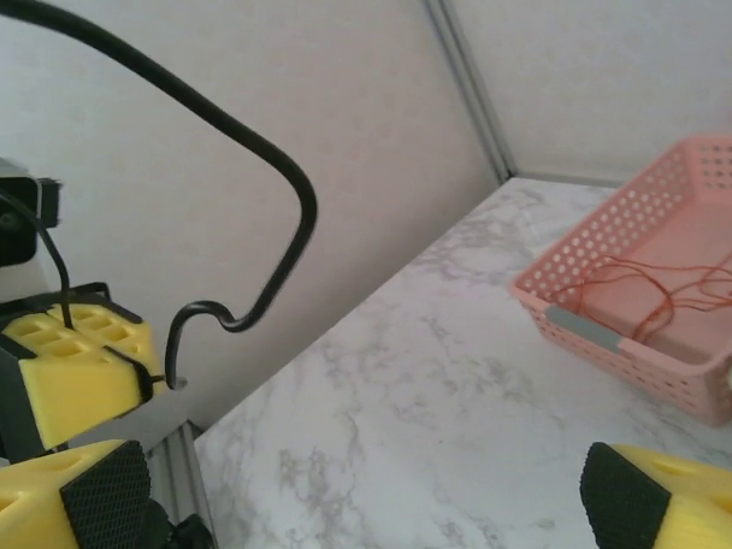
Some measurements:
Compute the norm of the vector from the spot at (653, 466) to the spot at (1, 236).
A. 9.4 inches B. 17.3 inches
A
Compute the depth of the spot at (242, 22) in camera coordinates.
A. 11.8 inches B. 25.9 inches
B
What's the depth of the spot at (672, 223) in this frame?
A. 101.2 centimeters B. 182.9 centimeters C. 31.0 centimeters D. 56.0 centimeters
D
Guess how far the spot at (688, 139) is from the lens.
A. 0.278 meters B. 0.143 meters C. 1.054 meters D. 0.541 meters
D
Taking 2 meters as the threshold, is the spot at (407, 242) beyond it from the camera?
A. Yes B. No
B
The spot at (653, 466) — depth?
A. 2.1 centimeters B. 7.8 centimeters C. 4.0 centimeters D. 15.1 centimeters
B
